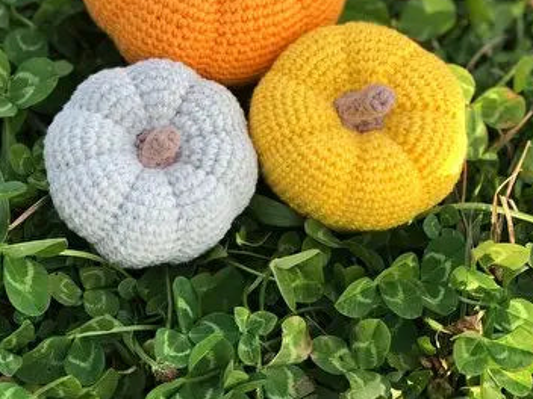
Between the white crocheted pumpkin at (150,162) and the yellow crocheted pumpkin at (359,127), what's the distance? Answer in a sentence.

The white crocheted pumpkin at (150,162) and the yellow crocheted pumpkin at (359,127) are 72 mm apart.

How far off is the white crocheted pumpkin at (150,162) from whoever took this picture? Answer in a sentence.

From the viewpoint of this photo, the white crocheted pumpkin at (150,162) is 553 mm away.

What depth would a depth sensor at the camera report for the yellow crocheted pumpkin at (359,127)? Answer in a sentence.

The distance from the camera to the yellow crocheted pumpkin at (359,127) is 565 mm.

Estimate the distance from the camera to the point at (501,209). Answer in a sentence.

The point at (501,209) has a depth from the camera of 578 mm.

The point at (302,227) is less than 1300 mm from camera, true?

Yes

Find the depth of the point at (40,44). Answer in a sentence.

The distance between the camera and the point at (40,44) comes out to 611 mm.

